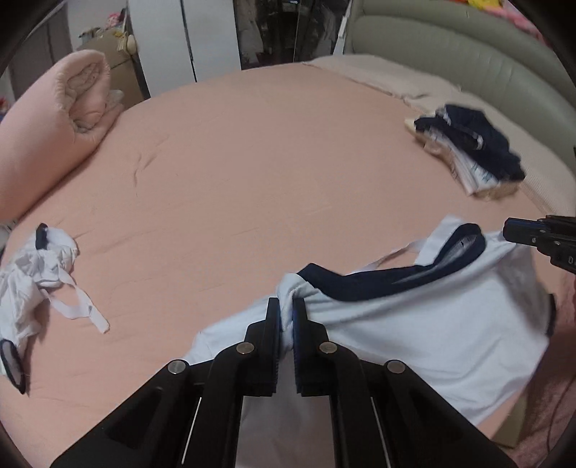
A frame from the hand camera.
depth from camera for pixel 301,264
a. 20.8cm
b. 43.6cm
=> a
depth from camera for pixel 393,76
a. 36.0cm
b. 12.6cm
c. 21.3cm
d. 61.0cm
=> d
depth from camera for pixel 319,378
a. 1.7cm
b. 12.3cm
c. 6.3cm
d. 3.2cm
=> c
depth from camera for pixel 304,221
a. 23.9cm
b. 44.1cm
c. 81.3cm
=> a
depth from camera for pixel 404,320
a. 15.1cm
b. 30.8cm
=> a
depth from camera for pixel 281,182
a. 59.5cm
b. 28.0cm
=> b
